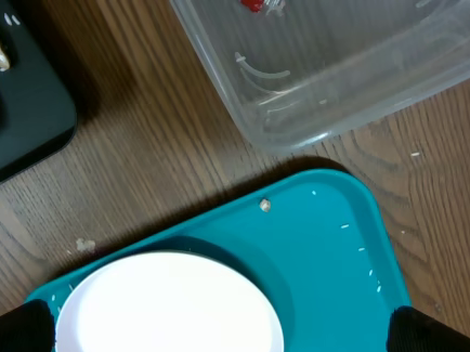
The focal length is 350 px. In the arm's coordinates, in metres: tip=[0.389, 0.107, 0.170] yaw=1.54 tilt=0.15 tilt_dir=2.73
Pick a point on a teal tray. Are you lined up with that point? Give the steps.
Teal tray: pixel (309, 248)
Spot straight below the gripper: (209, 167)
Error right in the picture ≈ 0.081 m
Error up in the picture ≈ -0.066 m
Picture right, in the arm's axes = (cos(yaw), sin(yaw)) = (cos(1.54), sin(1.54)) = (0.031, 1.000)
Picture up, in the arm's axes = (-sin(yaw), cos(yaw)) = (-1.000, 0.031)
Move = error right × picture right + error up × picture up = 0.081 × (0.031, 1.000) + (-0.066) × (-1.000, 0.031) = (0.069, 0.079) m
New position = tip + move = (0.389, 0.107) + (0.069, 0.079) = (0.458, 0.186) m
Distance to move = √(0.069² + 0.079²) = 0.105 m
Lined up (within 0.02 m)? 0.105 ≥ 0.02, so no
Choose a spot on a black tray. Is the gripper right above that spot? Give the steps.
Black tray: pixel (22, 98)
Spot straight below the gripper: (209, 167)
Error right in the picture ≈ -0.129 m
Error up in the picture ≈ 0.049 m
Picture right, in the arm's axes = (cos(yaw), sin(yaw)) = (cos(1.54), sin(1.54)) = (0.031, 1.000)
Picture up, in the arm's axes = (-sin(yaw), cos(yaw)) = (-1.000, 0.031)
Move = error right × picture right + error up × picture up = -0.129 × (0.031, 1.000) + 0.049 × (-1.000, 0.031) = (-0.053, -0.127) m
New position = tip + move = (0.389, 0.107) + (-0.053, -0.127) = (0.336, -0.020) m
Distance to move = √((-0.053)² + (-0.127)²) = 0.138 m
Lined up (within 0.02 m)? 0.138 ≥ 0.02, so no
